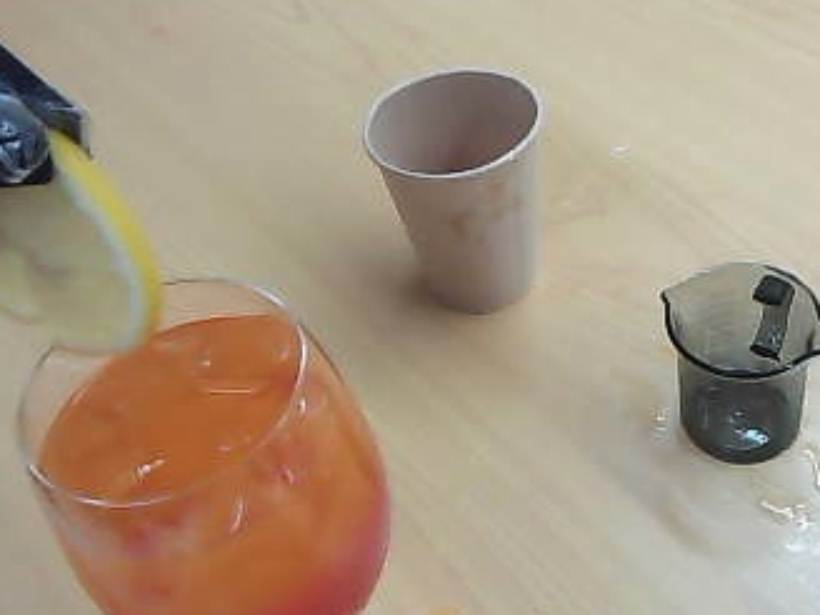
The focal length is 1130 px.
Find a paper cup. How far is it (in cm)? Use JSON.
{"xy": [461, 188], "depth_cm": 46.2}
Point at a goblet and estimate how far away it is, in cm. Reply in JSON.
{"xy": [218, 483], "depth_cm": 24.4}
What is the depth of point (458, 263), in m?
0.501
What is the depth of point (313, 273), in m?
0.558
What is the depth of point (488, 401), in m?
0.493
